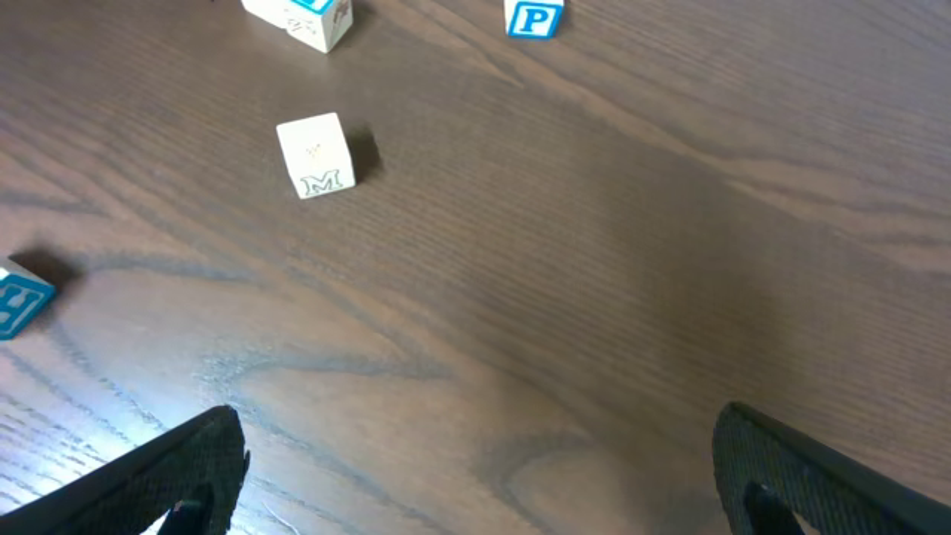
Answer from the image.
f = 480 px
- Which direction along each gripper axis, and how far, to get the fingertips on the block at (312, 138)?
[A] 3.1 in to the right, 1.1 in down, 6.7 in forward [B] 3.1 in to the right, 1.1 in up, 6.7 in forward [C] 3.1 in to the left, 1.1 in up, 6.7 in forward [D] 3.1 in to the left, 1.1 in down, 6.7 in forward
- C
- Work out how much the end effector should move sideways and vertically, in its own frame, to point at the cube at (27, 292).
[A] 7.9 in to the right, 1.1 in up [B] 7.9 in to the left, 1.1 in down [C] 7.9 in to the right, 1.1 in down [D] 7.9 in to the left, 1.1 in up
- B
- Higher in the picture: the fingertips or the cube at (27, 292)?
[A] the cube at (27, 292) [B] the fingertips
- A
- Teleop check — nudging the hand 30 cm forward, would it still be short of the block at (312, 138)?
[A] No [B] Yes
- A
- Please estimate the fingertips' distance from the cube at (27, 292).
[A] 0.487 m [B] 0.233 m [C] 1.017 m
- B
